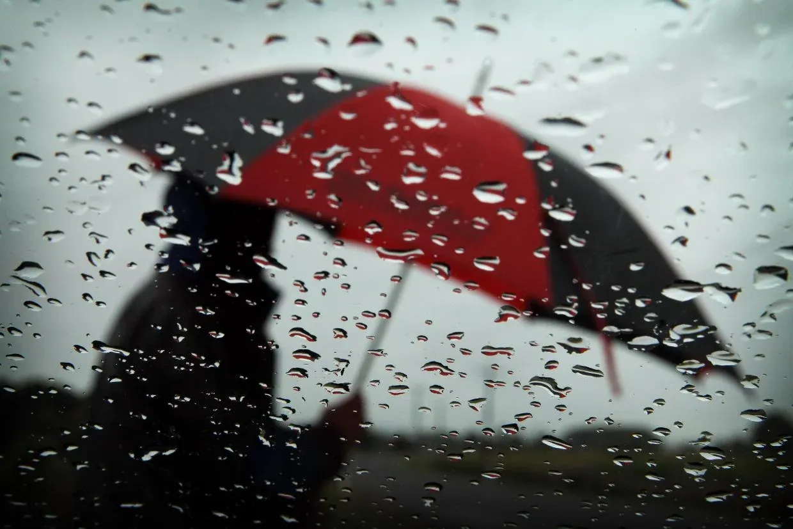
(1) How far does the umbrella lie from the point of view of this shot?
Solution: 92.3 cm
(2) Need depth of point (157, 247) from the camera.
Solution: 88.2 cm
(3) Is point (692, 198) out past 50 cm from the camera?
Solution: Yes
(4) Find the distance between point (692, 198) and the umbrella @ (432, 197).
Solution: 39.4 cm
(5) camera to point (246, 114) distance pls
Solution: 84.6 cm
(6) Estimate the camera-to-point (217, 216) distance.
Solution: 89.5 cm
